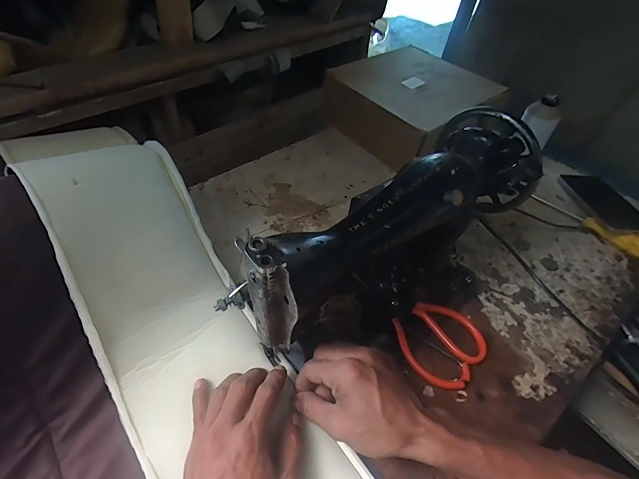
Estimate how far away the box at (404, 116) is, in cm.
69.2
